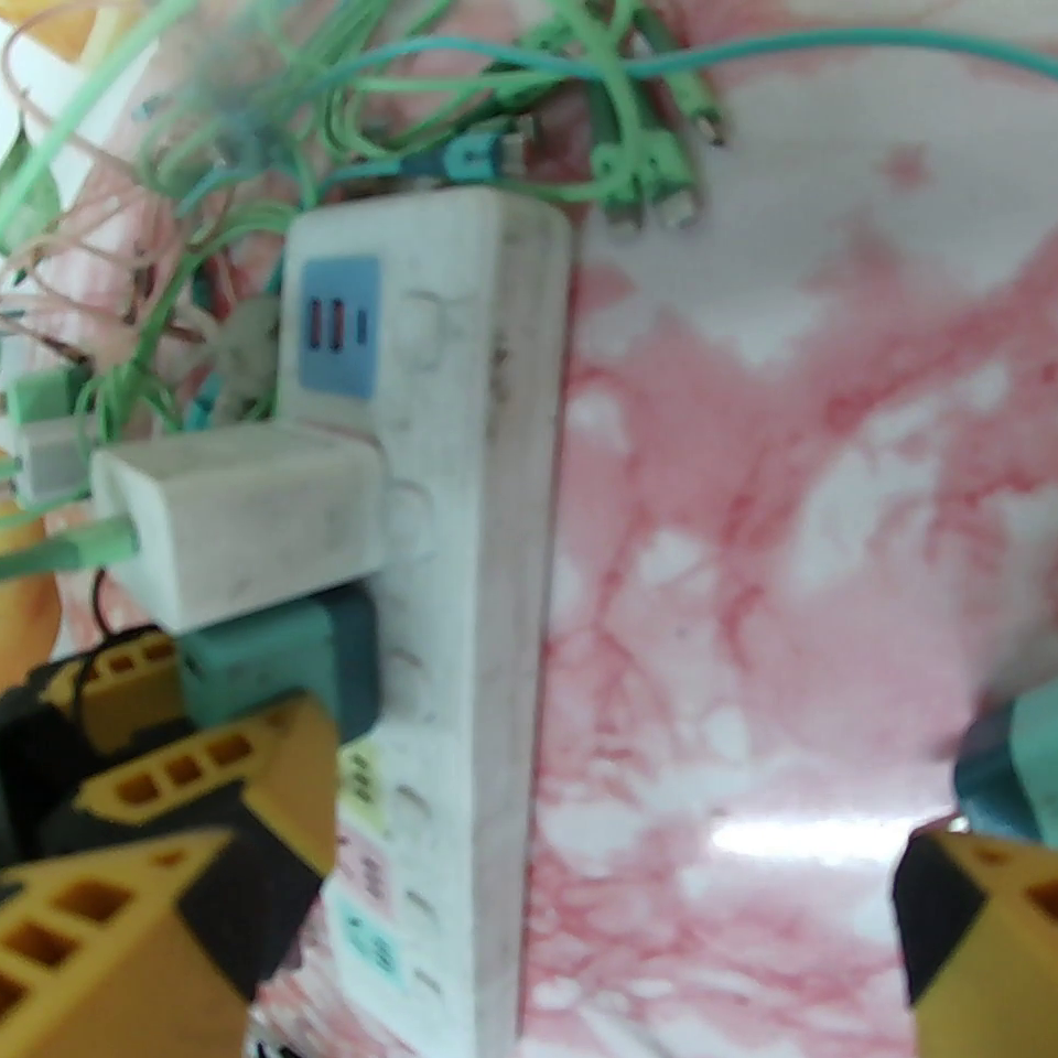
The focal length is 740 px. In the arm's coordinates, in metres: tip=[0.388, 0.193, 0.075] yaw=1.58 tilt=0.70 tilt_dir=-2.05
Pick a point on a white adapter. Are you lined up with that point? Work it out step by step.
White adapter: pixel (421, 308)
Where the gripper would land if it went straight down: (797, 721)
Gap right in the picture ~ -0.071 m
Gap up in the picture ~ 0.087 m
Picture right, in the arm's axes = (cos(yaw), sin(yaw)) = (cos(1.58), sin(1.58)) = (-0.009, 1.000)
Picture up, in the arm's axes = (-sin(yaw), cos(yaw)) = (-1.000, -0.009)
Move = gap right * picture right + gap up * picture up = -0.071 * (-0.009, 1.000) + 0.087 * (-1.000, -0.009) = (-0.086, -0.072) m
Target = tip + move = (0.388, 0.193) + (-0.086, -0.072) = (0.302, 0.121) m
Distance to move = sqrt((-0.086)**2 + (-0.072)**2) = 0.112 m
Lined up (within 0.02 m)? 0.112 >= 0.02, so no
